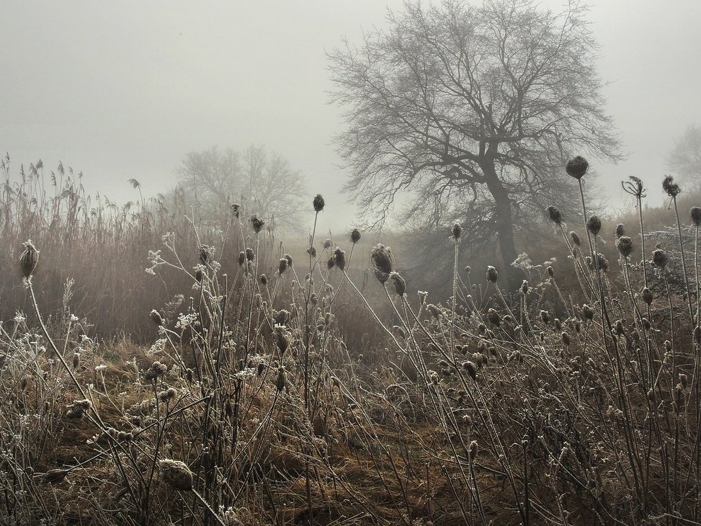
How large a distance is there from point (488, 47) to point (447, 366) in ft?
51.1

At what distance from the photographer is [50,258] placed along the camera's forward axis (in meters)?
6.02

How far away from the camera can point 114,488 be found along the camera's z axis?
6.45ft

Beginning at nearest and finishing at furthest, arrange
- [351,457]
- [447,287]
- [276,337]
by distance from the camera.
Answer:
[276,337] → [351,457] → [447,287]

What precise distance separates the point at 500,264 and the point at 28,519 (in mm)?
15985

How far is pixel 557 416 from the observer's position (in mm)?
2191

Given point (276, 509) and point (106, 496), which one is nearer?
point (276, 509)

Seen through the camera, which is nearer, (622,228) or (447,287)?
(622,228)

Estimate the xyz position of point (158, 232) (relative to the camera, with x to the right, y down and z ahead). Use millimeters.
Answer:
(-2812, -449, 7141)

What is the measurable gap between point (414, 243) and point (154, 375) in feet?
46.9

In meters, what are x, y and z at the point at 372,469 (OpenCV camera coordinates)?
(0.10, 0.97, 2.36)

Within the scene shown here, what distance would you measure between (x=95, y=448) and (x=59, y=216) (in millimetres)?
5777

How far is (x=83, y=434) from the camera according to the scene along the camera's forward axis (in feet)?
8.09

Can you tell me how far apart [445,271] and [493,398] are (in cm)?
1235

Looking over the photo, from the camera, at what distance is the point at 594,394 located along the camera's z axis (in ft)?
7.77

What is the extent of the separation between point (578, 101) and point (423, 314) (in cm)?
960

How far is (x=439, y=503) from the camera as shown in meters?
2.06

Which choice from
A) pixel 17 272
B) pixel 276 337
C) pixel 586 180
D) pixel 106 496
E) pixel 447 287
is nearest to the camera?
pixel 276 337

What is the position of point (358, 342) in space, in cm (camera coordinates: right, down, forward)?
(11, 110, 691)

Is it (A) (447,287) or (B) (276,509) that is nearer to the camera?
(B) (276,509)

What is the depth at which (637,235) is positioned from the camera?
1270cm

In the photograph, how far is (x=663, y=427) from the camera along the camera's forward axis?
92.9 inches

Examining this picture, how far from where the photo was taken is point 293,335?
3007mm
